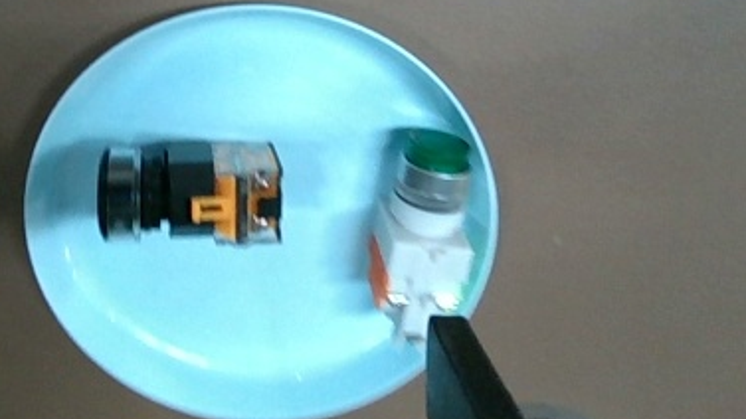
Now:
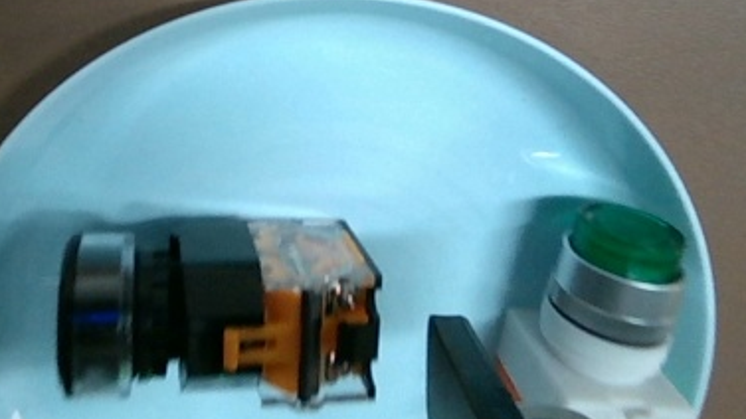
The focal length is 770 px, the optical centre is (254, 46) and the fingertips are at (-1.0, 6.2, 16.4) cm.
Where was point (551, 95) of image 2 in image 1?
[395, 66]
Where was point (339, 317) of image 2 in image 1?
[259, 193]
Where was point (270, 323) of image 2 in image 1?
[218, 196]
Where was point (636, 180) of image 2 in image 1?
[444, 115]
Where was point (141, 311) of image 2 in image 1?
[145, 190]
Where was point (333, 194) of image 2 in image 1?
[265, 125]
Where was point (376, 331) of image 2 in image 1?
[280, 201]
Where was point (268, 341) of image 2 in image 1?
[217, 207]
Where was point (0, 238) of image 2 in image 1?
[63, 151]
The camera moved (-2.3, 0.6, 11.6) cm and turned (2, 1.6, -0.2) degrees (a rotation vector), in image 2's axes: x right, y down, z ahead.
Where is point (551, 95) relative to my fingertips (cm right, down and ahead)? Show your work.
In image 1: (395, 66)
Lens distortion: small
With the camera's turn undone = (395, 66) rotated by (-2, -1.6, 0.2) degrees = (373, 93)
Parallax in x = 373 − 551 = -178 px
Pixels from centre = 373 − 254 = 119 px
Depth = (focal length × move right − pixels from centre × move ahead) ÷ parallax = (770 × (-2.3) − 119 × 11.6) ÷ (-178) = (-1771 − 1380.4) ÷ (-178) = -3151.4 ÷ (-178) = 17.7 cm
Right of the camera = (x − centre x) × depth ÷ focal length = (551 − 254) × 17.7 ÷ 770 = 6.8 cm
Down from the camera = (y − centre y) × depth ÷ focal length = (95 − 46) × 17.7 ÷ 770 = 1.1 cm
Offset = (right, down, depth) − fingertips = (6.8, 1.1, 17.7) − (-1.0, 6.2, 16.4) = (7.8, -5.1, 1.3) cm
Would the fingertips close on that exact spot? no
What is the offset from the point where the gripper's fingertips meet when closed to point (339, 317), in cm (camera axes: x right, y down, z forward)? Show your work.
In image 1: (259, 193)
Lens distortion: small
With the camera's turn undone = (259, 193) rotated by (-2, -1.6, 0.2) degrees = (237, 221)
Parallax in x = 237 − 339 = -102 px
Pixels from centre = 237 − 254 = -17 px
Depth = (focal length × move right − pixels from centre × move ahead) ÷ parallax = (770 × (-2.3) − (-17) × 11.6) ÷ (-102) = (-1771 − (-197.2)) ÷ (-102) = -1573.8 ÷ (-102) = 15.4 cm
Right of the camera = (x − centre x) × depth ÷ focal length = (339 − 254) × 15.4 ÷ 770 = 1.7 cm
Down from the camera = (y − centre y) × depth ÷ focal length = (317 − 46) × 15.4 ÷ 770 = 5.4 cm
Offset = (right, down, depth) − fingertips = (1.7, 5.4, 15.4) − (-1.0, 6.2, 16.4) = (2.7, -0.8, -1.0) cm
Would the fingertips close on that exact spot? maybe
